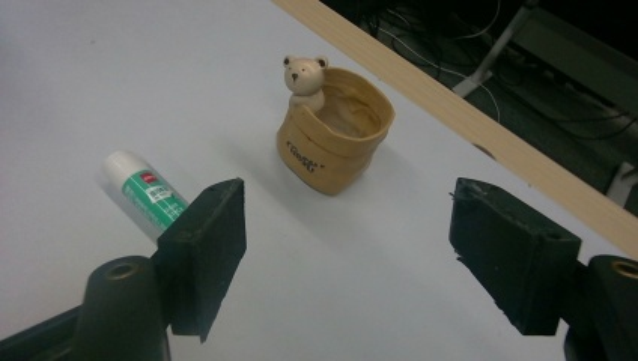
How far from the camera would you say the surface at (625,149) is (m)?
It's roughly 1.469 meters from the lens.

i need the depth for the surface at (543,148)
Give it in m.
About 1.375 meters from the camera.

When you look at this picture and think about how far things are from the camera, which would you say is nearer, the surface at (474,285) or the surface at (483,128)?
The surface at (474,285).

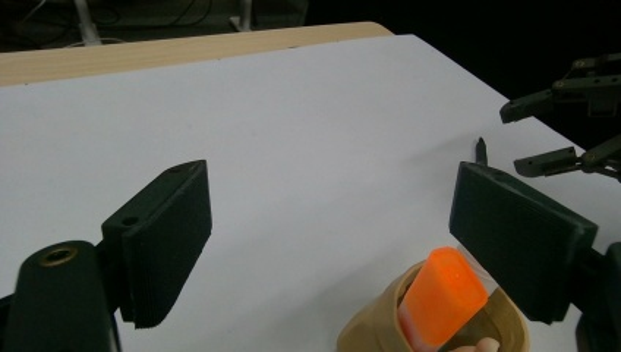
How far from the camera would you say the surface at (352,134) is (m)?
It's roughly 0.366 meters from the lens.

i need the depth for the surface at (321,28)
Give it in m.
About 0.579 meters from the camera.

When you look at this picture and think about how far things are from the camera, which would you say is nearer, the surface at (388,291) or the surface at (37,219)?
The surface at (388,291).

